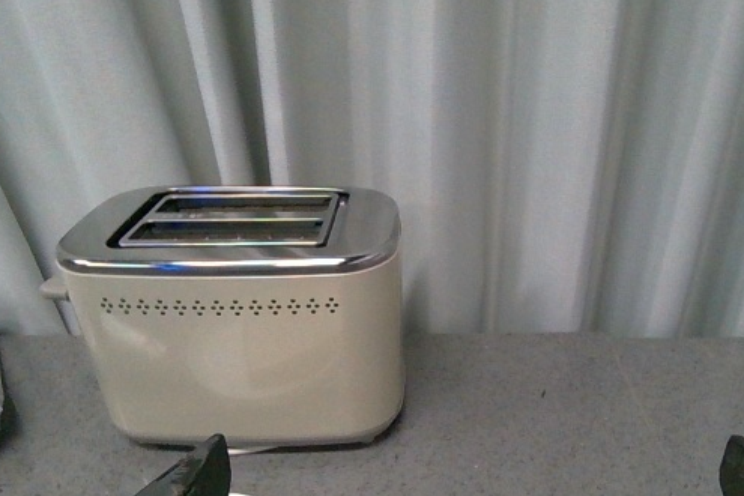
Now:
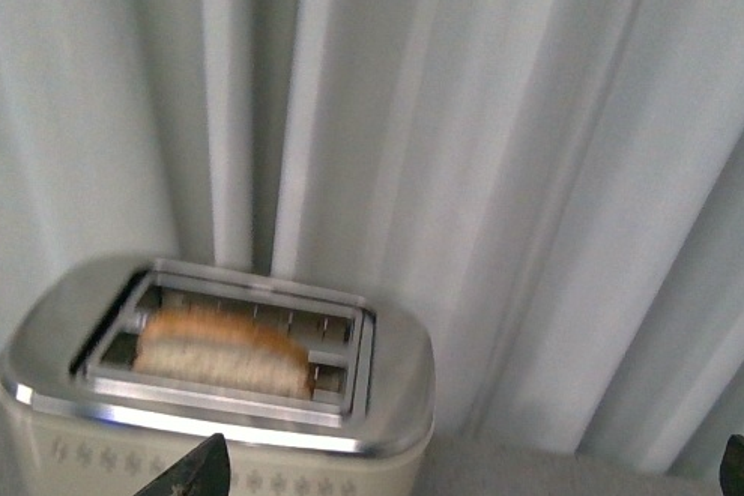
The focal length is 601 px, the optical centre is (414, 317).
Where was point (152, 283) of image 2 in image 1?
[170, 198]
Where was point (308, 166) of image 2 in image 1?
[284, 98]
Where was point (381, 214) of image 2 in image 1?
[356, 137]
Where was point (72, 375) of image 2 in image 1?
[110, 246]
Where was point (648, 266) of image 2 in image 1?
[587, 124]
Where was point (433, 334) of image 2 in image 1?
[421, 234]
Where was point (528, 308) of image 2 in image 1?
[504, 201]
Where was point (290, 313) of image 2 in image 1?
[281, 204]
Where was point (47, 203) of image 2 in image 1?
[89, 171]
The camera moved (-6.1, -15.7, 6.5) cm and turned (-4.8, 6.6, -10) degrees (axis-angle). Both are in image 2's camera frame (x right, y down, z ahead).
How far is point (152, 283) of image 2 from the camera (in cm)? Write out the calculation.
Same point in image 1: (170, 198)
Lens distortion: small
With the camera's turn undone = (170, 198) rotated by (4.8, -6.6, 10) degrees = (110, 86)
Disparity in y = 86 - 283 = -197 px
Pixels from centre = 86 - 317 = -231 px
Depth = (focal length * move down - pixels from centre * move ahead) / disparity = (601 * (-15.7) - (-231) * 6.5) / (-197) = (-9435.7 - (-1501.5)) / (-197) = -7934.2 / (-197) = 40.3 cm
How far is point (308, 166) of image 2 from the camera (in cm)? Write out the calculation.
Same point in image 1: (284, 98)
Lens distortion: small
With the camera's turn undone = (284, 98) rotated by (4.8, -6.6, 10) degrees = (251, 5)
Disparity in y = 5 - 166 = -161 px
Pixels from centre = 5 - 317 = -312 px
Depth = (focal length * move down - pixels from centre * move ahead) / disparity = (601 * (-15.7) - (-312) * 6.5) / (-161) = (-9435.7 - (-2028)) / (-161) = -7407.7 / (-161) = 46.0 cm
